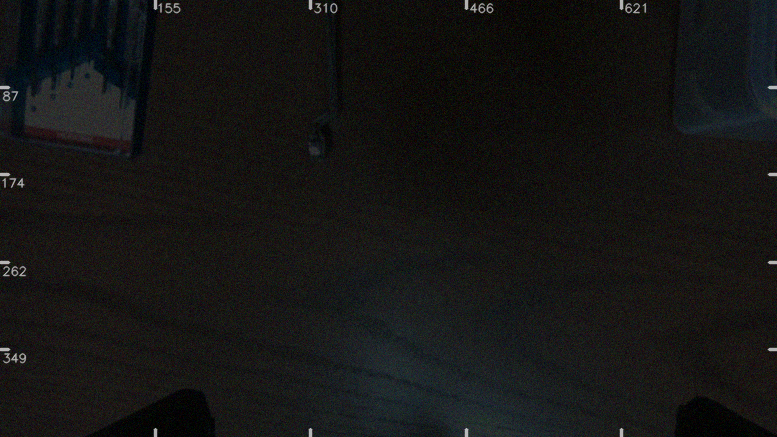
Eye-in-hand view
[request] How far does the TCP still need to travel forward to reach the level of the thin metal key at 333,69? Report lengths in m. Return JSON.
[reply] {"estimate_m": 0.211}
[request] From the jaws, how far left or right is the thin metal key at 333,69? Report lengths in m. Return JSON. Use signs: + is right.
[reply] {"right_m": -0.062}
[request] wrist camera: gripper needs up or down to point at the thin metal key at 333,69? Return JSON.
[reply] {"estimate": "up"}
